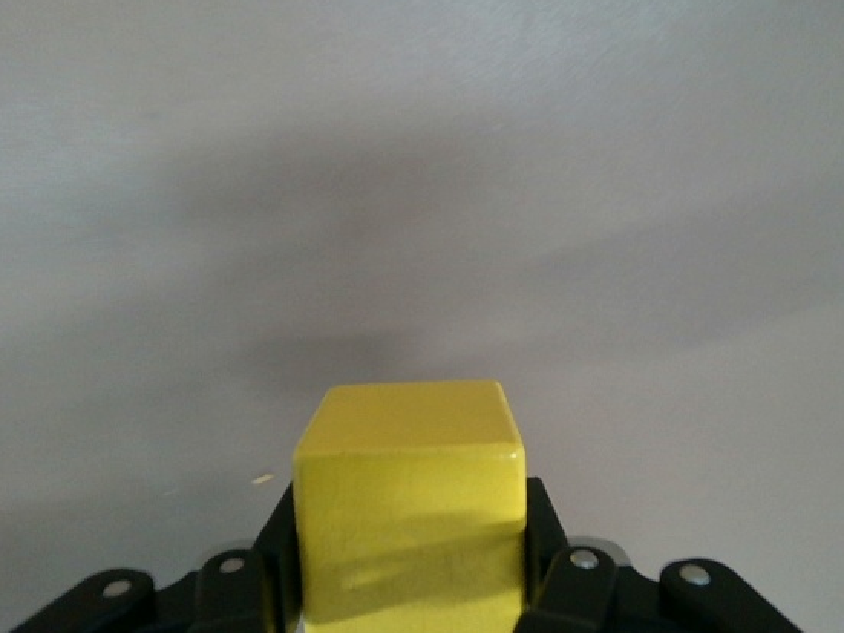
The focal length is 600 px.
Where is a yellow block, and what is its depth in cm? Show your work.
Location: (408, 469)
Endpoints: (297, 518), (524, 518)
Span in the image = 524 - 297 = 227 px
Actual span ≈ 4.8 cm
Depth = focal length × actual span / span in the image = 600 × 4.8 / 227 = 12.7 cm
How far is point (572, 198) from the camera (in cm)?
24.4
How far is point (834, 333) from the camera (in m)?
0.27
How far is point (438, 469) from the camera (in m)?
0.12
